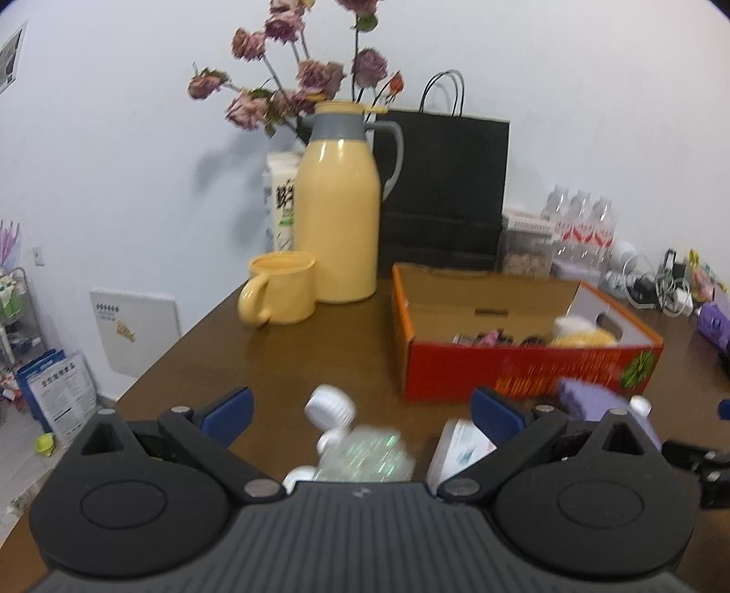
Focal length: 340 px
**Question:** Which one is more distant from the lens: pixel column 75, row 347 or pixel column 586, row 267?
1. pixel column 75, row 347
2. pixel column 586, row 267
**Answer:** 1

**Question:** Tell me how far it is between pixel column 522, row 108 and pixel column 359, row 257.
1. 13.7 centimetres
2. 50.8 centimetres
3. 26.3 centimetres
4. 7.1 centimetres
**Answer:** 2

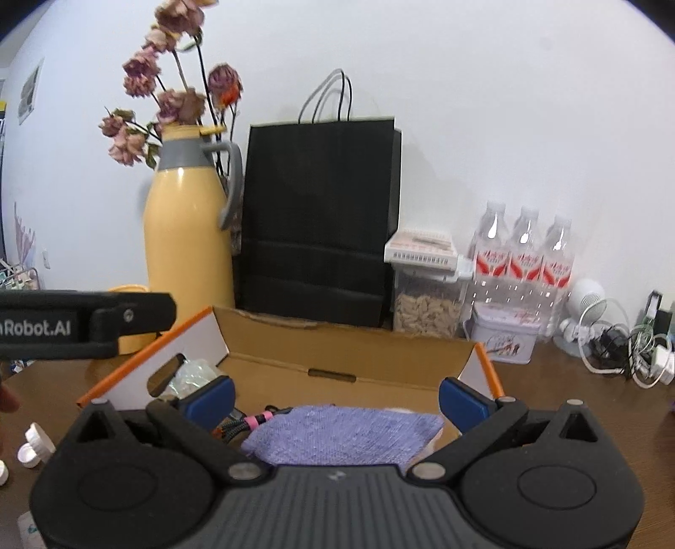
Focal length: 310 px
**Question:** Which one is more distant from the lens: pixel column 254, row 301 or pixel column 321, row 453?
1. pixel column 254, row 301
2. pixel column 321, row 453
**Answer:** 1

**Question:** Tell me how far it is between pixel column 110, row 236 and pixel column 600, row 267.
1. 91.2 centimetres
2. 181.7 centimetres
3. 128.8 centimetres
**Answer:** 3

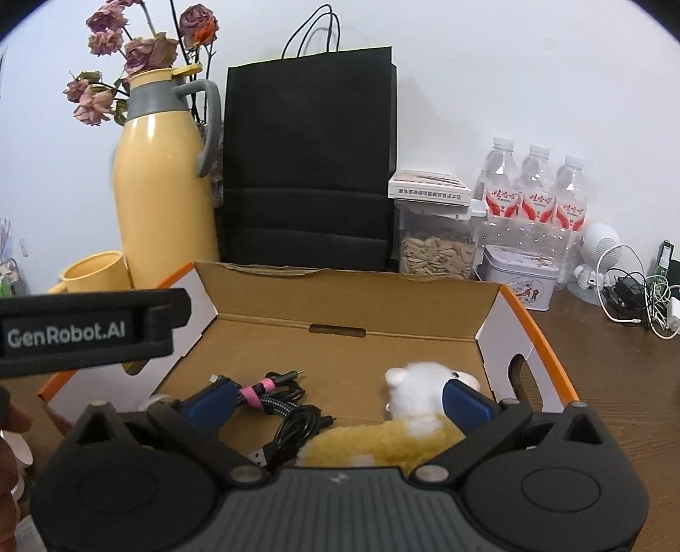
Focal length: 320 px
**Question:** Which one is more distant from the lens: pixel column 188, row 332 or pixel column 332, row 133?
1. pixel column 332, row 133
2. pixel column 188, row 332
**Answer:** 1

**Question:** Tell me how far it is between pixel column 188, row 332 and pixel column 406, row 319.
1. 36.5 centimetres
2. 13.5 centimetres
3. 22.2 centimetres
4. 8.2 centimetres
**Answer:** 3

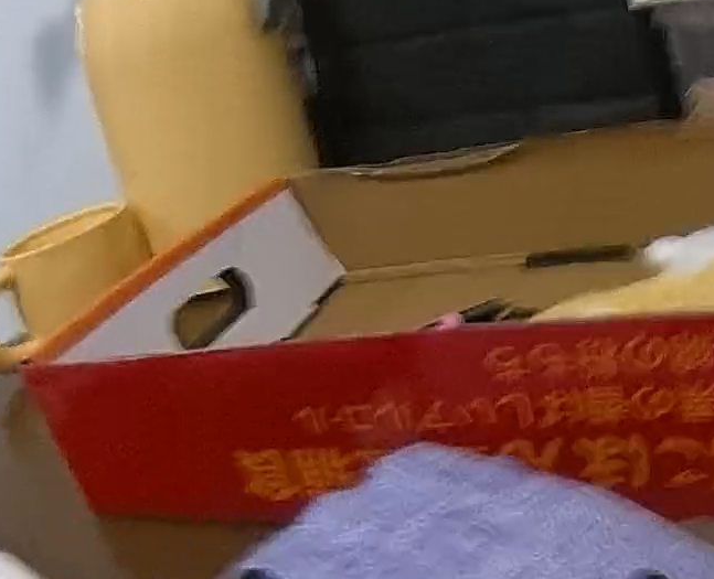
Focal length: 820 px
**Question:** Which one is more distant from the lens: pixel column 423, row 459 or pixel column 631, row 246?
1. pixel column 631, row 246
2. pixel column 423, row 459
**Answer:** 1

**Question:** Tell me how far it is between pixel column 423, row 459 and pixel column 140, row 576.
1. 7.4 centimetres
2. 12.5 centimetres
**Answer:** 2

